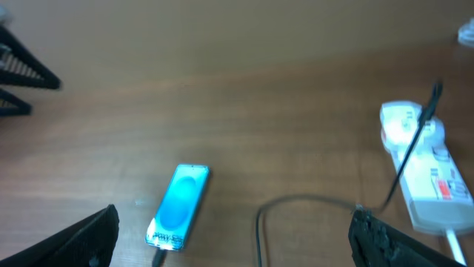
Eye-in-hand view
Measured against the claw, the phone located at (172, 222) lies left.
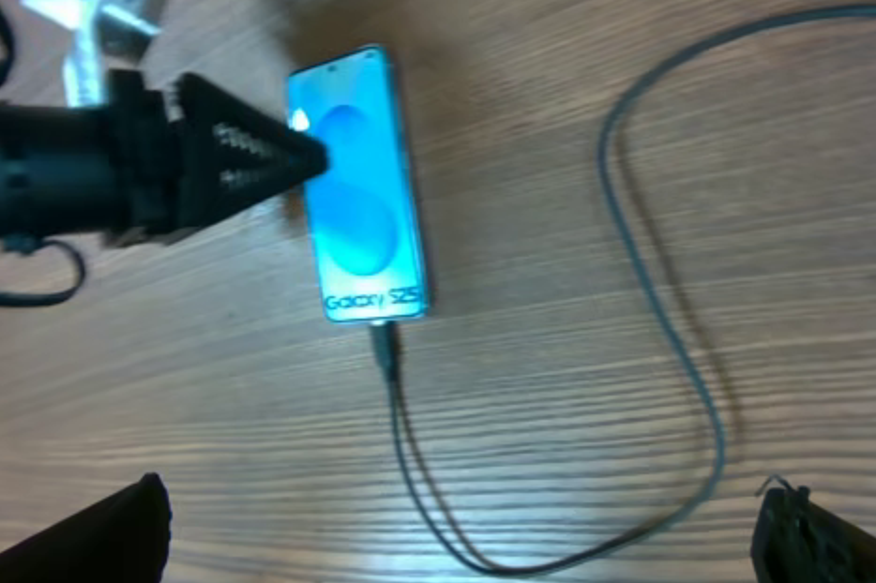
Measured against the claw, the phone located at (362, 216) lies left.
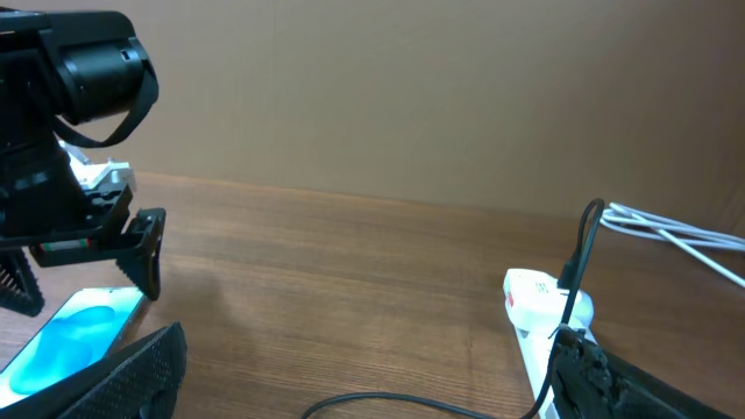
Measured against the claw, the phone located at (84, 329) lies left.
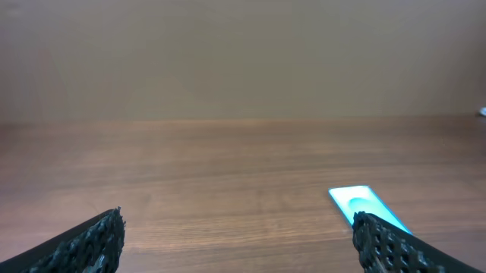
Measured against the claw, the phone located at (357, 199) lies right.
